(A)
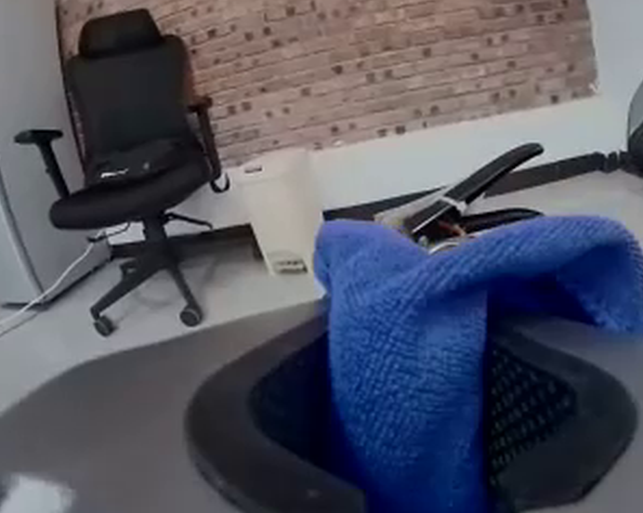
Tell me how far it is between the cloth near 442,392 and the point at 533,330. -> Approximately 2.8 cm.
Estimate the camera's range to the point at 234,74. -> Around 128.1 cm.
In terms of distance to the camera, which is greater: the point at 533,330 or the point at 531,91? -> It's the point at 531,91.
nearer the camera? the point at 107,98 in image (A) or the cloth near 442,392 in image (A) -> The closer one is the cloth near 442,392 in image (A).
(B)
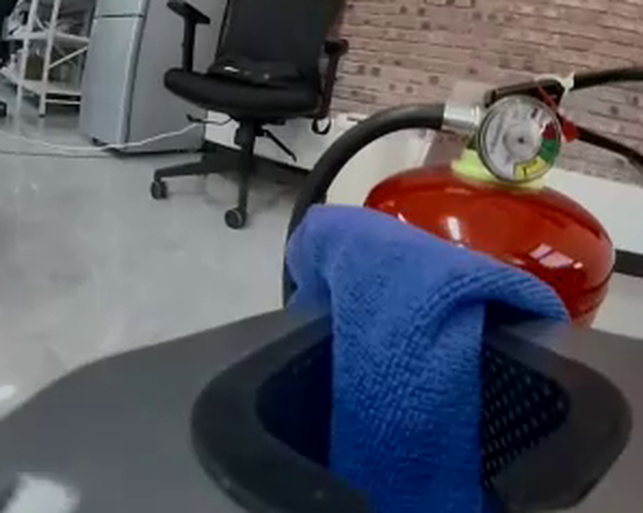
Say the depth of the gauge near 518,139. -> I'd estimate 10.8 cm.
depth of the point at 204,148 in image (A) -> Looks like 118.7 cm.
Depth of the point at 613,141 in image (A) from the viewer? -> 101.9 cm or so.
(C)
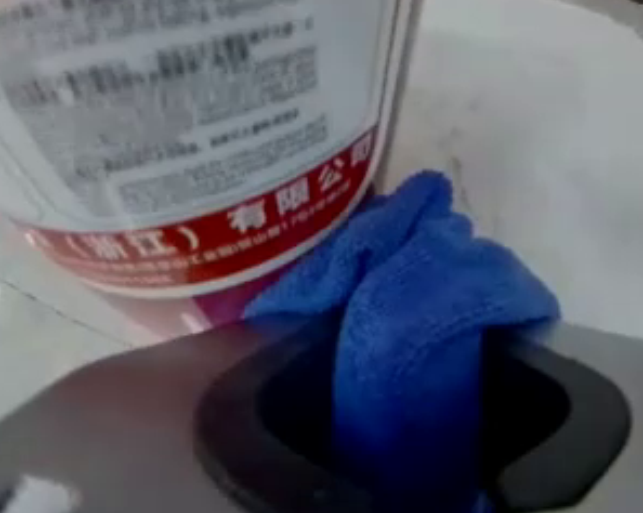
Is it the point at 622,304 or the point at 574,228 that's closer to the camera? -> Pretty sure it's the point at 622,304.
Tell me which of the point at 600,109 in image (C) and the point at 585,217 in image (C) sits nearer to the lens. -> The point at 585,217 in image (C) is closer to the camera.
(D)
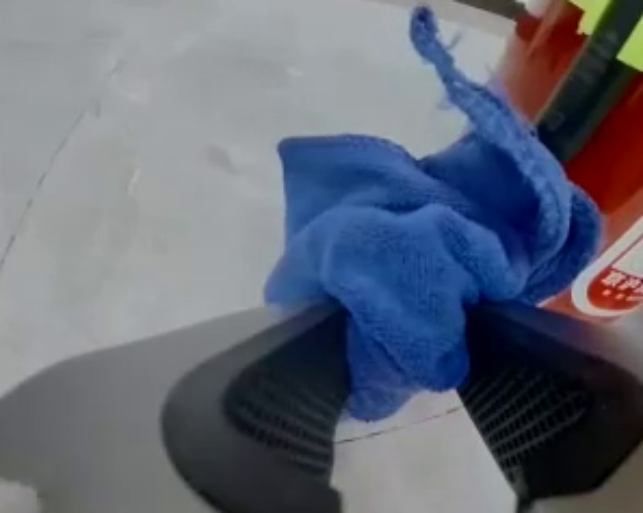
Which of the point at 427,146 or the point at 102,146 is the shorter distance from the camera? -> The point at 102,146 is closest.
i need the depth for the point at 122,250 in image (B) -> Estimated at 82.1 cm.
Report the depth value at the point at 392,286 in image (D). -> It's about 8.7 cm away.
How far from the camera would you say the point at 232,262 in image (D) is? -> Roughly 22.3 cm.
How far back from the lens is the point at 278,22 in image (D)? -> Roughly 44.2 cm.
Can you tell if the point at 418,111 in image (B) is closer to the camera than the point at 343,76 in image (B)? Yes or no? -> Yes
